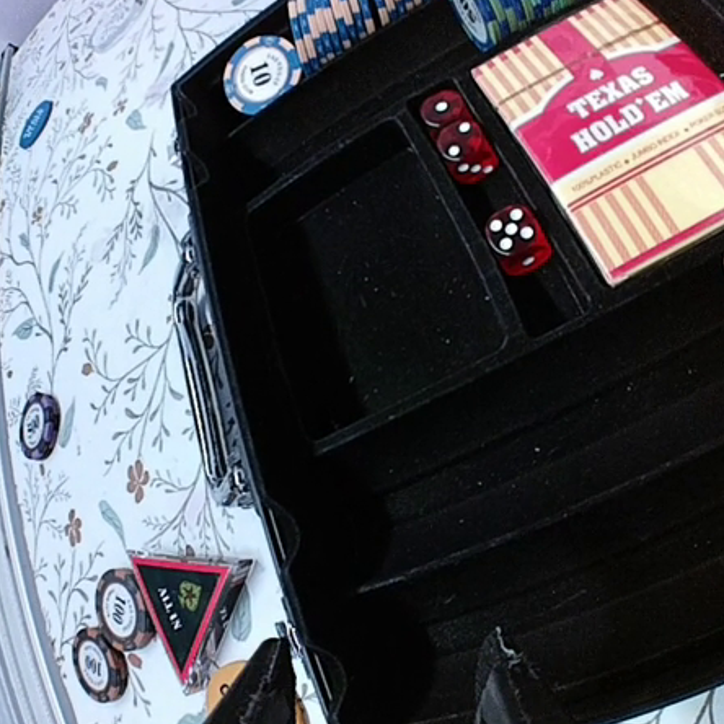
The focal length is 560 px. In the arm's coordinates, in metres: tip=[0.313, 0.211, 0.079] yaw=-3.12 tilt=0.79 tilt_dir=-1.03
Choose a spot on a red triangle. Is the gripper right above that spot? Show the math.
Red triangle: at (183, 597)
Where the gripper would land: (484, 600)
Gap right in the picture: about -0.121 m
Gap up in the picture: about -0.009 m
Picture right, in the arm's axes = (cos(yaw), sin(yaw)) = (cos(-3.12), sin(-3.12)) = (-1.000, -0.022)
Picture up, in the arm's axes = (-sin(yaw), cos(yaw)) = (0.022, -1.000)
Move = gap right * picture right + gap up * picture up = -0.121 * (-1.000, -0.022) + (-0.009) * (0.022, -1.000) = (0.121, 0.012) m
Target = tip + move = (0.313, 0.211) + (0.121, 0.012) = (0.434, 0.223) m
Distance to move = sqrt(0.121^2 + 0.012^2) = 0.122 m
Lined up (within 0.02 m)? 0.122 >= 0.02, so no
